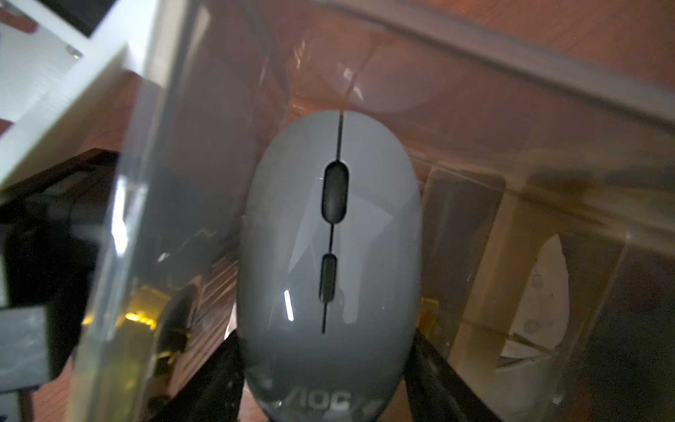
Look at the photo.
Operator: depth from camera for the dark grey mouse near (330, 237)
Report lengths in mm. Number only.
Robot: 71
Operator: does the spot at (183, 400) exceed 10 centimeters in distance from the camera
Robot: No
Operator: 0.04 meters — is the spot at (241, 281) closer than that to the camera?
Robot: No
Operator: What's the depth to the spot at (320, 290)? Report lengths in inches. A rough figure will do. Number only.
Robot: 3
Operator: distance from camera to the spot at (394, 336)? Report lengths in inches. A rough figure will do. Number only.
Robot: 3
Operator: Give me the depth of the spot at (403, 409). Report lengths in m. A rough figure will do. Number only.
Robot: 0.10
